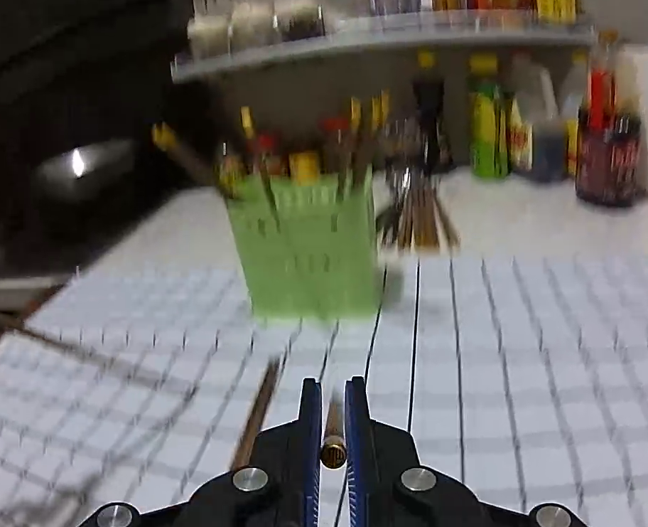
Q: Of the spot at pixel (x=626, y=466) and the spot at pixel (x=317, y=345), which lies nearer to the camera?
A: The spot at pixel (x=626, y=466)
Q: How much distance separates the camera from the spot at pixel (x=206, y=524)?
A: 6.2 cm
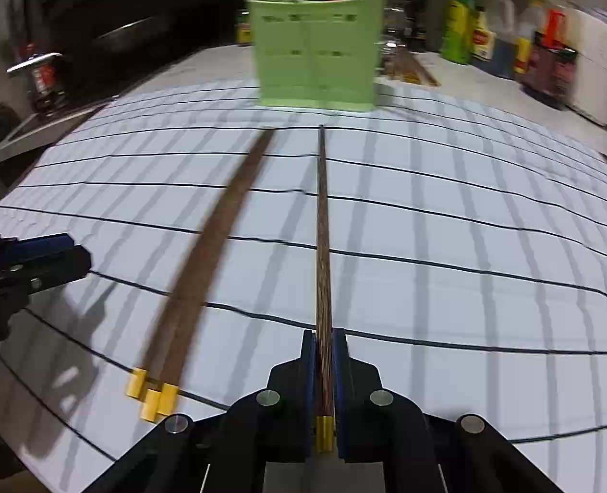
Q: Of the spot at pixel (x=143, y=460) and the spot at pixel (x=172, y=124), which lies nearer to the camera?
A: The spot at pixel (x=143, y=460)
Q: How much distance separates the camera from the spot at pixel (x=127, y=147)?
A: 28.7 cm
